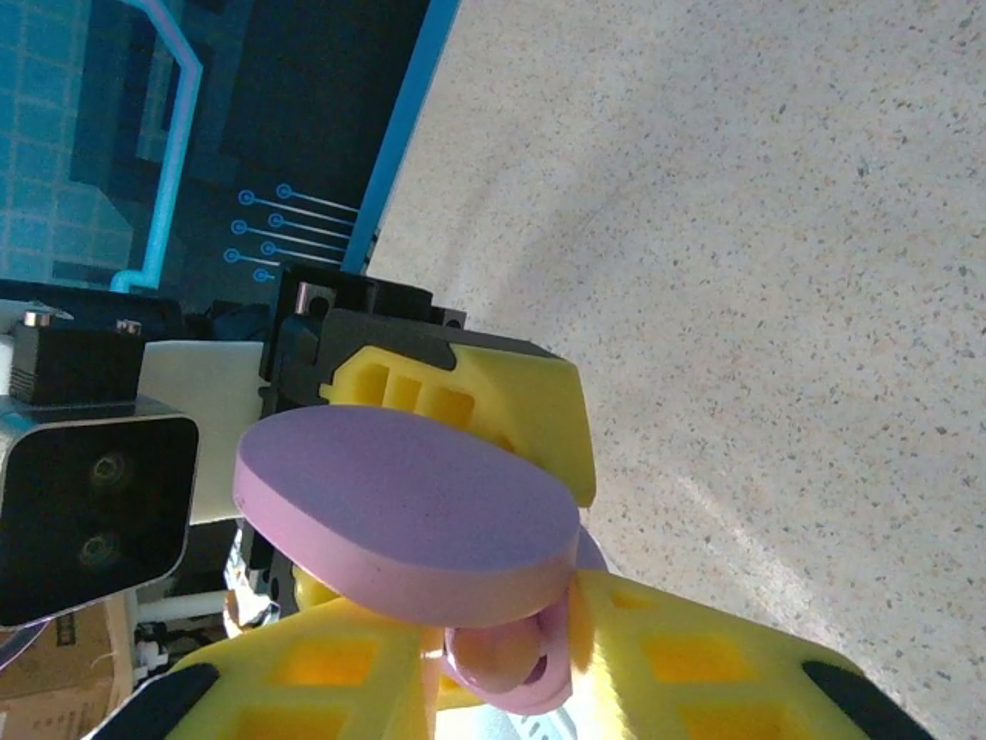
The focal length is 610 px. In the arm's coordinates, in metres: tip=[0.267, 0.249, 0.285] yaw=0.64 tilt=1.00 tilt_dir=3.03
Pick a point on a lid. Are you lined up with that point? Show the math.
Lid: pixel (409, 517)
Spot straight below the gripper: (504, 600)
Offset right in the image ≈ 0.002 m
Offset up in the image ≈ 0.014 m
Image right, in the arm's axes = (cos(yaw), sin(yaw)) = (cos(0.64), sin(0.64)) = (0.802, 0.597)
Image up, in the arm's axes = (-sin(yaw), cos(yaw)) = (-0.597, 0.802)
Move = offset right · image right + offset up · image up = 0.002 · (0.802, 0.597) + 0.014 · (-0.597, 0.802) = (-0.007, 0.012) m
Goal = tip + move = (0.267, 0.249) + (-0.007, 0.012) = (0.260, 0.261) m
Length of the move = √((-0.007)² + 0.012²) = 0.014 m
Lined up (within 0.02 m)? 0.014 < 0.02, so yes
